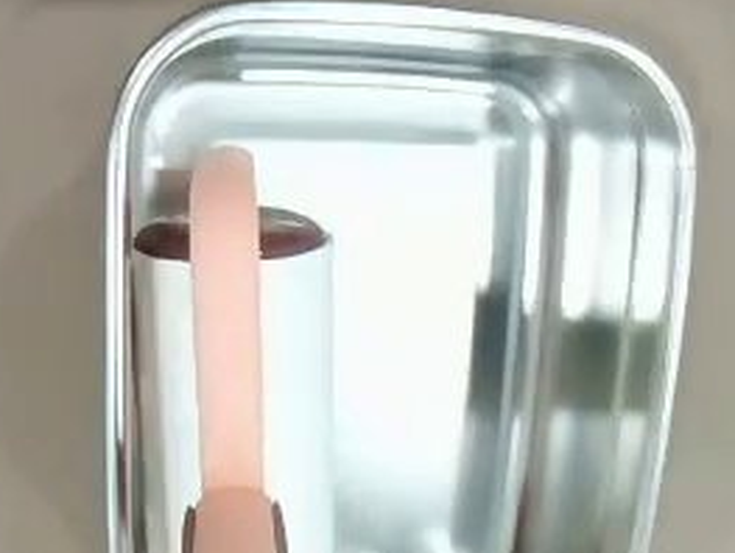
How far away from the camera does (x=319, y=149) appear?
252 millimetres

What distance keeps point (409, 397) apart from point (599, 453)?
0.053m

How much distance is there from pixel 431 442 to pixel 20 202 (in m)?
0.126

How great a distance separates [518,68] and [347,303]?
0.074 m

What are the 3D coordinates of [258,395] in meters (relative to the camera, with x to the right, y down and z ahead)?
(-0.017, 0.019, 0.162)

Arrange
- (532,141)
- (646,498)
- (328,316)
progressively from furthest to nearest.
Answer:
(532,141), (646,498), (328,316)

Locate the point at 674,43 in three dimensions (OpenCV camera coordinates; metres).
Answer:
(0.089, -0.068, 0.280)

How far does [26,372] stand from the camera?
0.239m

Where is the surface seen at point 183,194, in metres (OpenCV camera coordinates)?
(-0.043, -0.020, 0.237)

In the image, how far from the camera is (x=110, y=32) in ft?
0.765

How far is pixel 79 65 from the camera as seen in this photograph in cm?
23.2

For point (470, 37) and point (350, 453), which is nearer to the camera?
point (470, 37)

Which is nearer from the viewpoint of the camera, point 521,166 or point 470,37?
point 470,37

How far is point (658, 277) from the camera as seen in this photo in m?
0.229

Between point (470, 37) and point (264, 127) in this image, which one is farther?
point (264, 127)

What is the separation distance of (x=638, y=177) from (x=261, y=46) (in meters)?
0.091

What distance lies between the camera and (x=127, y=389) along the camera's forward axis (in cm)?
19.0

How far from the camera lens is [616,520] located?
0.243m

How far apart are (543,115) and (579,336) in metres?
0.057

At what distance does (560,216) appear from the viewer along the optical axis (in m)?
0.263

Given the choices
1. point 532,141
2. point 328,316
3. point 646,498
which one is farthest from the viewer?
point 532,141

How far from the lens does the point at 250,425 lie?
160 millimetres

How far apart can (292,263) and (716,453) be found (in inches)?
7.18
